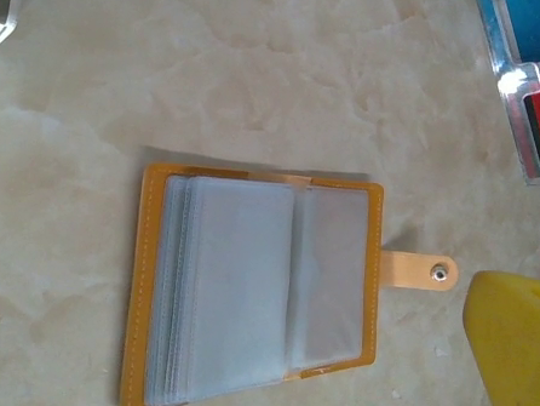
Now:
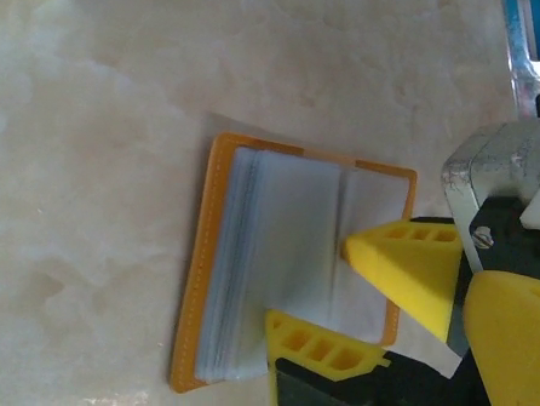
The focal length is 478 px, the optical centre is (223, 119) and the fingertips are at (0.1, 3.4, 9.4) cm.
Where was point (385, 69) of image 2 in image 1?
[342, 86]
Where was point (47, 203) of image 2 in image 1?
out of view
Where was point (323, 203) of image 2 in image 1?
[274, 223]
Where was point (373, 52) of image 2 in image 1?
[327, 71]
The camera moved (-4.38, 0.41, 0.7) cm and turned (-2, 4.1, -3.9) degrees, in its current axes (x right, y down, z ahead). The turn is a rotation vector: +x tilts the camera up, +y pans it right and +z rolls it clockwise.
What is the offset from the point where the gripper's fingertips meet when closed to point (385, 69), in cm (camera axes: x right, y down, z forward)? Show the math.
In image 1: (342, 86)
Lens distortion: small
Without the rotation = (342, 86) rotated by (2, -4.1, 3.9) degrees = (309, 77)
Shift in x = 309 - 385 = -76 px
Pixels from centre = 309 - 223 = 86 px
Depth = (focal length * move right - pixels from centre * move ahead) / shift = (478 * (-4.38) - 86 * 0.7) / (-76) = (-2093.64 - 60.2) / (-76) = -2153.84 / (-76) = 28.3 cm
Right of the camera = (x - centre x) * depth / focal length = (385 - 223) * 28.3 / 478 = 9.6 cm
Down from the camera = (y - centre y) * depth / focal length = (69 - 119) * 28.3 / 478 = -3.0 cm
From the fingertips = (right, down, depth) - fingertips = (9.6, -3.0, 28.3) - (0.1, 3.4, 9.4) = (9.5, -6.4, 18.9) cm
Would closing now pinch that exact spot? no
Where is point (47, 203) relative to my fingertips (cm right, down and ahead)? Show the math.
In image 1: out of view, so can't triangulate
Depth: about 15.7 cm
Right of the camera = (x - centre x) * depth / focal length = (47 - 223) * 15.7 / 478 = -5.8 cm
Down from the camera = (y - centre y) * depth / focal length = (203 - 119) * 15.7 / 478 = 2.8 cm
From the fingertips = (right, down, depth) - fingertips = (-5.8, 2.8, 15.7) - (0.1, 3.4, 9.4) = (-5.9, -0.6, 6.3) cm
Would closing now pinch that exact spot? no
